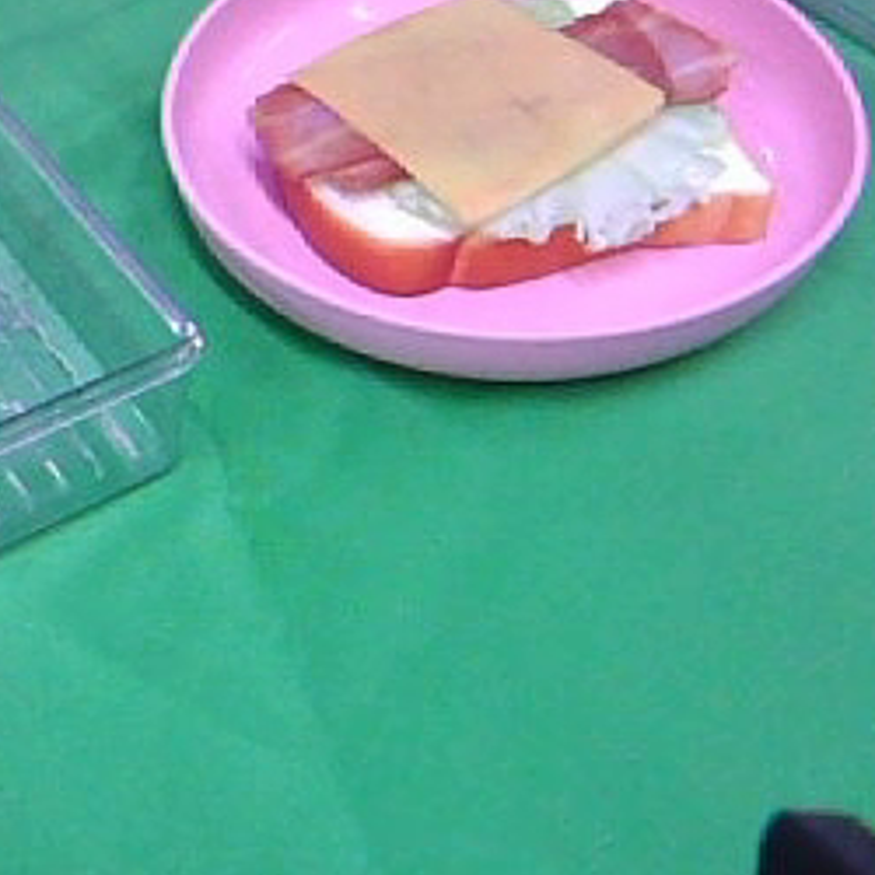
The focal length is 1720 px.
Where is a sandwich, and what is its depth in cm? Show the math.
Position in the image: (491, 138)
Endpoints: (274, 176), (718, 96)
Size in pixels = √((718 − 274)² + (176 − 96)²) = 451 px
True size ≈ 13.9 cm
Depth = focal length × true size / size in pixels = 1720 × 13.9 / 451 = 53.0 cm
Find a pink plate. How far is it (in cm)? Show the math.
Position in the image: (638, 306)
Endpoints: (166, 143), (866, 143)
Size in pixels = 866 − 166 = 700 px
True size ≈ 20.7 cm
Depth = focal length × true size / size in pixels = 1720 × 20.7 / 700 = 50.9 cm
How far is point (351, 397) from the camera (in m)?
0.49
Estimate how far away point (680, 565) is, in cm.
44.9
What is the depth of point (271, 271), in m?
0.49
